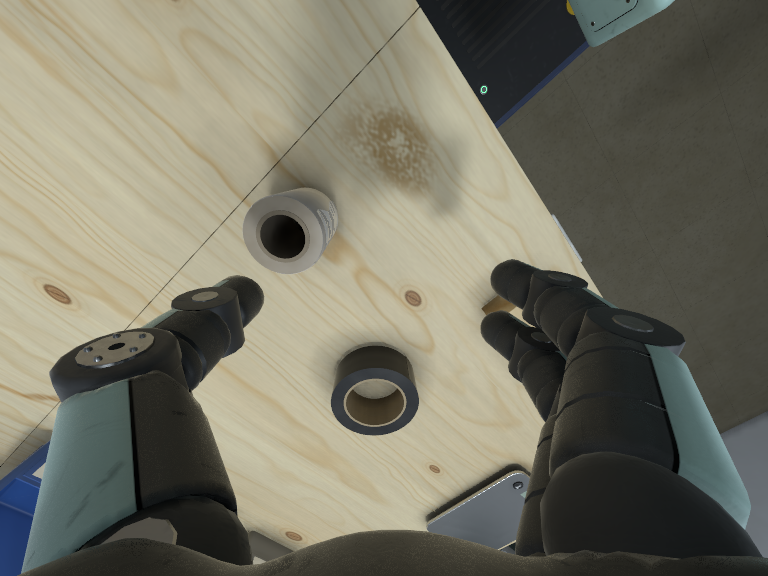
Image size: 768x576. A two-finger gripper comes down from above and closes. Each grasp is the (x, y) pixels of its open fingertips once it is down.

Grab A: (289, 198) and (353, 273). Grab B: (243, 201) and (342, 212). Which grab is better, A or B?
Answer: B

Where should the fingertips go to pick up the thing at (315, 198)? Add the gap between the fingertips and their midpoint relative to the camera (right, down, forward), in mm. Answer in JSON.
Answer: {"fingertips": [[259, 187], [323, 266]], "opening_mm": 87, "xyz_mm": [-82, -53, 257]}

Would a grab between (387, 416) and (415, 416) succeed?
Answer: No

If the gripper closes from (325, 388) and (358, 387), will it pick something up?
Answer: Yes

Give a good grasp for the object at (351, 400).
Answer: [[391, 391], [420, 393]]

